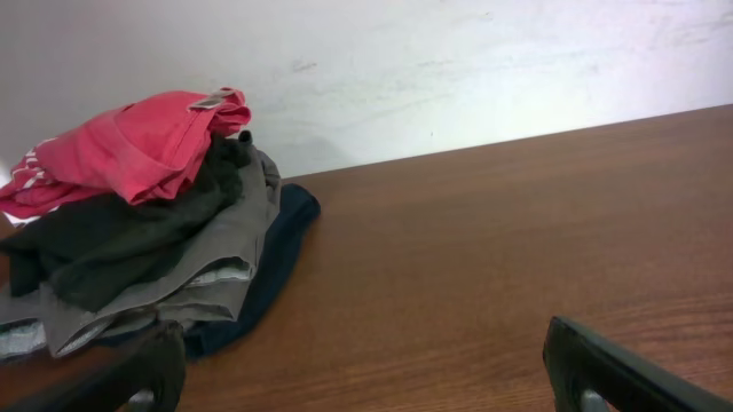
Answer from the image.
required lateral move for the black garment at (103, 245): left
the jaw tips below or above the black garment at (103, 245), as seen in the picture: below
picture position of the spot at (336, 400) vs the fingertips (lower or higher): lower
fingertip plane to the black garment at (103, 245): 17.8 cm
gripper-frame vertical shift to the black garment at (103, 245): down by 8.5 cm
